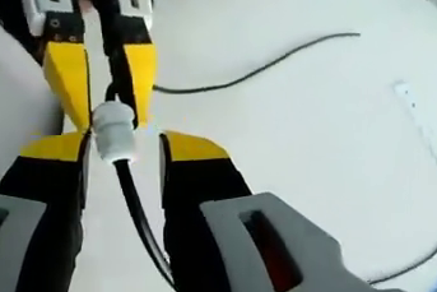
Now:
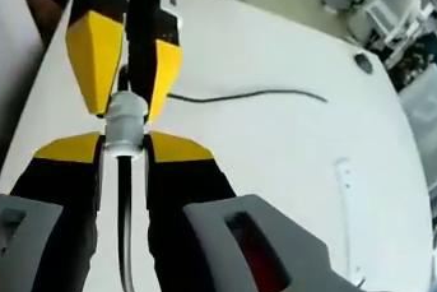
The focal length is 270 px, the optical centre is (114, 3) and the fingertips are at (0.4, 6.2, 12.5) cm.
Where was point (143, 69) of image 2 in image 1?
[123, 77]
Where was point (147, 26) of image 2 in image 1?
[115, 36]
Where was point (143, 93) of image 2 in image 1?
[128, 100]
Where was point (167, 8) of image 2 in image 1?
[129, 12]
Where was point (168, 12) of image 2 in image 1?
[131, 15]
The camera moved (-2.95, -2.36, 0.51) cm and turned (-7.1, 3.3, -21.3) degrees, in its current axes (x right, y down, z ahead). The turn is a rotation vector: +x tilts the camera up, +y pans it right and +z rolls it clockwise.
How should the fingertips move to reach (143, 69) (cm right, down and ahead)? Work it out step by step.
In image 1: (123, 77)
Lens distortion: small
Without the rotation = (123, 77) rotated by (7.1, -3.3, 21.3) degrees = (87, 38)
Shift in x = 87 − 143 = -56 px
Pixels from centre = 87 − 114 = -27 px
Depth = (focal length × move right − pixels from centre × move ahead) ÷ shift = (270 × (-2.95) − (-27) × 0.51) ÷ (-56) = (-796.5 − (-13.77)) ÷ (-56) = -782.73 ÷ (-56) = 14.0 cm
Right of the camera = (x − centre x) × depth ÷ focal length = (143 − 114) × 14.0 ÷ 270 = 1.5 cm
Down from the camera = (y − centre y) × depth ÷ focal length = (69 − 3) × 14.0 ÷ 270 = 3.4 cm
From the fingertips = (right, down, depth) − fingertips = (1.5, 3.4, 14.0) − (0.4, 6.2, 12.5) = (1.1, -2.8, 1.5) cm
Would the fingertips close on that exact spot? no
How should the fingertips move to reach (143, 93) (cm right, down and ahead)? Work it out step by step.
In image 1: (128, 100)
Lens distortion: small
Without the rotation = (128, 100) rotated by (7.1, -3.3, 21.3) degrees = (84, 60)
Shift in x = 84 − 143 = -59 px
Pixels from centre = 84 − 114 = -30 px
Depth = (focal length × move right − pixels from centre × move ahead) ÷ shift = (270 × (-2.95) − (-30) × 0.51) ÷ (-59) = (-796.5 − (-15.3)) ÷ (-59) = -781.2 ÷ (-59) = 13.2 cm
Right of the camera ≈ 1.5 cm
Down from the camera ≈ 4.6 cm
From the fingertips = (right, down, depth) − fingertips = (1.5, 4.6, 13.2) − (0.4, 6.2, 12.5) = (1.1, -1.6, 0.7) cm
Would the fingertips close on that exact spot? maybe
